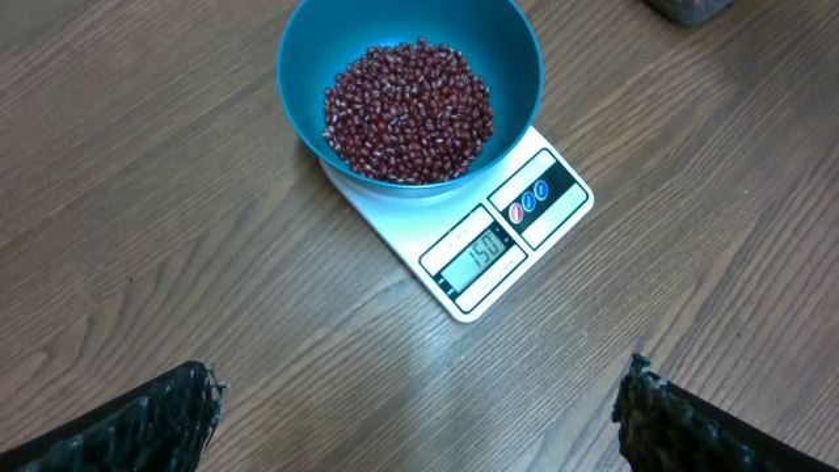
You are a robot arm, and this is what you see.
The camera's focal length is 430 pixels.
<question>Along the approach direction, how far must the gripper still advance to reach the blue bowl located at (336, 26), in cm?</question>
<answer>Estimated 26.8 cm.</answer>
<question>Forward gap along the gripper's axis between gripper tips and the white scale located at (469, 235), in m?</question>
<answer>0.222 m.</answer>
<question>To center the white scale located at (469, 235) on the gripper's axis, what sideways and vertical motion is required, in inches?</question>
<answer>It's 1.5 in right and 2.7 in down in the gripper's frame.</answer>
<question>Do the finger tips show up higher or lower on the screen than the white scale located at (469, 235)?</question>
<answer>In the camera image, the finger tips appear lower than the white scale located at (469, 235).</answer>
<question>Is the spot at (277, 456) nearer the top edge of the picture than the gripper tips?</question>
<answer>No.</answer>
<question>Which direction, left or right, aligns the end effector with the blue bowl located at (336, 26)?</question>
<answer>For the blue bowl located at (336, 26), it's left.</answer>
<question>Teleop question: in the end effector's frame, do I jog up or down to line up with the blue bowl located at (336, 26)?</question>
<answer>To aim directly at the blue bowl located at (336, 26), the end effector must shift, in its own frame, up.</answer>
